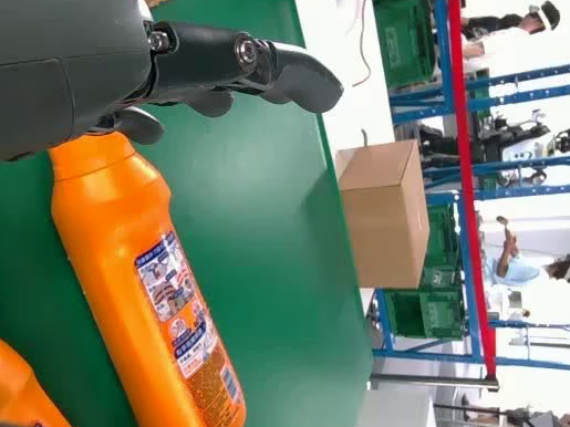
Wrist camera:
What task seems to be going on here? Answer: a robot hand reaching for or handling an orange bottle
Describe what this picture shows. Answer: A dark robotic hand is over orange bottles on a green surface, with a cardboard box, blue racks holding green bins, and people in the background.
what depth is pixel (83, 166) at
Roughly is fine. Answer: Roughly 11 in.
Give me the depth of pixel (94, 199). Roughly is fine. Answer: Around 11 in.
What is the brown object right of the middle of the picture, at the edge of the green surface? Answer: a cardboard box
